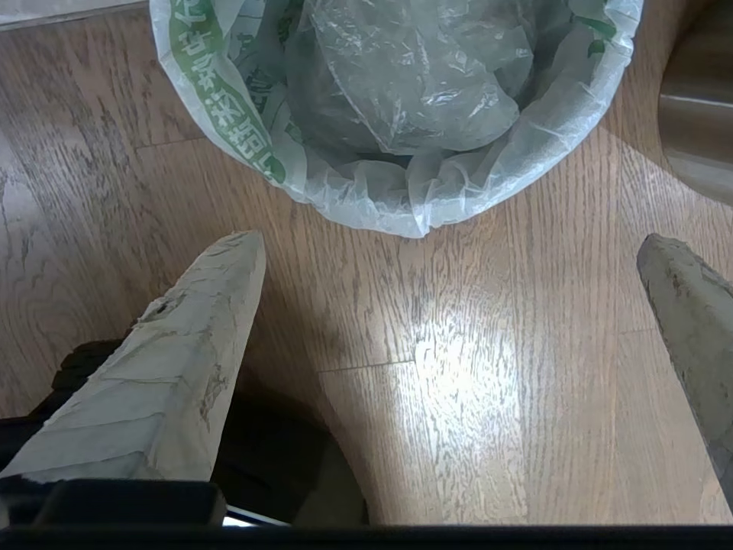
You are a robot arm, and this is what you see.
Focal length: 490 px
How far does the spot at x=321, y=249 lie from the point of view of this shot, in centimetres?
I'd say 57.1 centimetres.
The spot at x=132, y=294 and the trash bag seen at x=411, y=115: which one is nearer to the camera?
The trash bag seen at x=411, y=115, I think.
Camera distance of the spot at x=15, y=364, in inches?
About 26.6 inches from the camera.
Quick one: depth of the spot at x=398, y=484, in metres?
0.693 metres from the camera.
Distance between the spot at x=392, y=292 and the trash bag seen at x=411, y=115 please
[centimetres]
It's about 37.2 centimetres.
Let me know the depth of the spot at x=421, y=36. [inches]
Depth: 8.7 inches.
